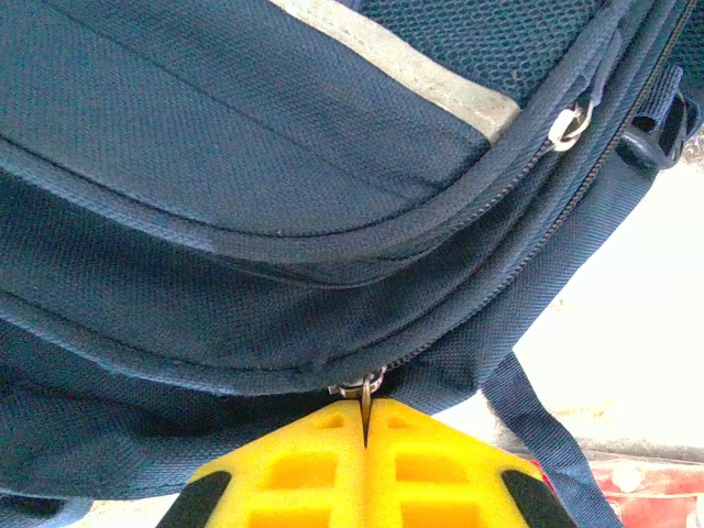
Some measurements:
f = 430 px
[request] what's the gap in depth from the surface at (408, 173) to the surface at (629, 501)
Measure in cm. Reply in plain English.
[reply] Roughly 14.7cm farther from the camera.
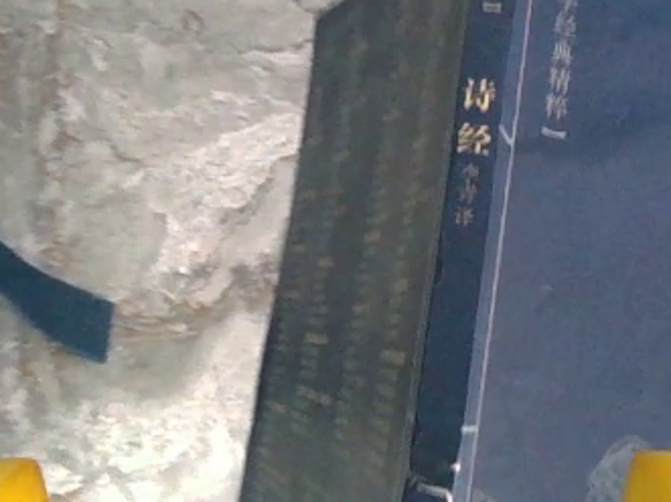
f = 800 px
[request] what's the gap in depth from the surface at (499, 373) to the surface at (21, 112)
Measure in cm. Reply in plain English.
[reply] Roughly 14.9cm farther from the camera.
